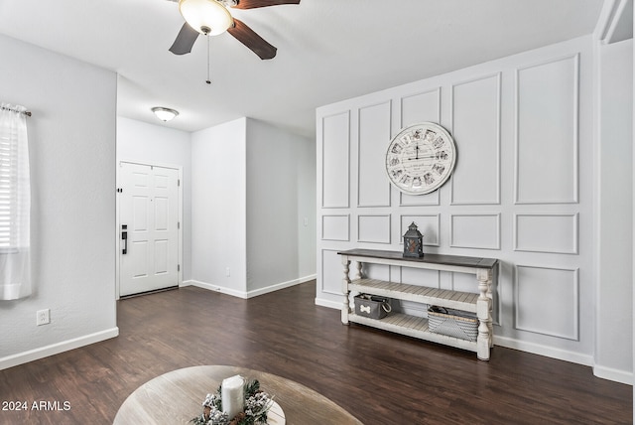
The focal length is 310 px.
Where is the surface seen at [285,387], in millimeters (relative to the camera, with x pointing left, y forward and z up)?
(152, 1448, -825)

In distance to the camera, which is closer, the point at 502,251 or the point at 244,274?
the point at 502,251

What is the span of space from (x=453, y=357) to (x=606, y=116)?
87.9 inches

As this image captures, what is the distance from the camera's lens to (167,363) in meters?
2.55

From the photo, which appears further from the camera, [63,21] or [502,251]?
[502,251]

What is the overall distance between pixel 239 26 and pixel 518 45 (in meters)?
2.38

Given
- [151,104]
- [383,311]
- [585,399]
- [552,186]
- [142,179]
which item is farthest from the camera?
[142,179]

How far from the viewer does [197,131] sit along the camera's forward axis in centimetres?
542

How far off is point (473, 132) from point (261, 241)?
326 cm

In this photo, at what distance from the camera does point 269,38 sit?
8.42 feet

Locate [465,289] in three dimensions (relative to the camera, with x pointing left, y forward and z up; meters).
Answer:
(-1.46, 3.04, -0.76)

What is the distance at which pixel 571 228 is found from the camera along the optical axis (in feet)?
8.51

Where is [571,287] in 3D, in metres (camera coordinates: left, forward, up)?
(-2.14, 2.59, -0.63)

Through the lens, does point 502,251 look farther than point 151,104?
No

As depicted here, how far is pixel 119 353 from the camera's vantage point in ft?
9.01

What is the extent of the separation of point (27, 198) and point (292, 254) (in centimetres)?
356

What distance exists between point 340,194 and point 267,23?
85.2 inches

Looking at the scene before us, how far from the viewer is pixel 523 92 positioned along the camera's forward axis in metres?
2.80

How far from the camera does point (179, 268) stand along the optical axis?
5.28 metres

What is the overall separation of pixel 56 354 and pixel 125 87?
2.80 m

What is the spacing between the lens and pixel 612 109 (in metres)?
2.29

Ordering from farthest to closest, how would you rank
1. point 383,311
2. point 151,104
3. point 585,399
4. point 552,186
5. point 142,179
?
point 142,179, point 151,104, point 383,311, point 552,186, point 585,399

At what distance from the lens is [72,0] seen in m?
2.11
